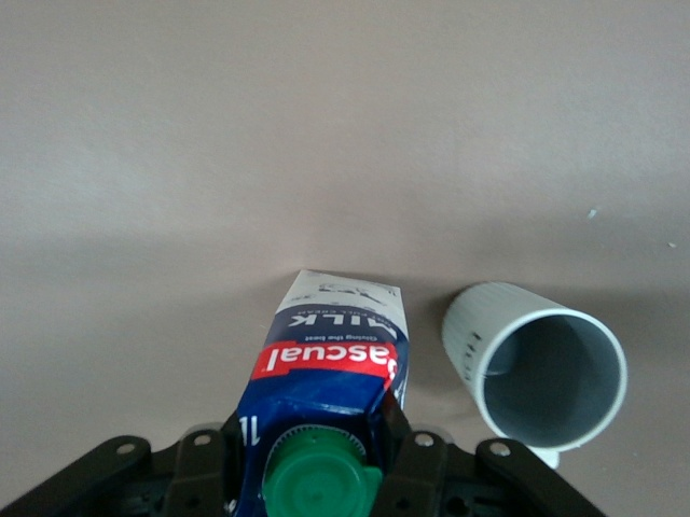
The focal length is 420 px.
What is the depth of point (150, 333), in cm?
31.9
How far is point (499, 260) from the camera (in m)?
0.311
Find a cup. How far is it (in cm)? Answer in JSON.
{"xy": [542, 368], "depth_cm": 29.5}
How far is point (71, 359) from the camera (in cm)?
32.2
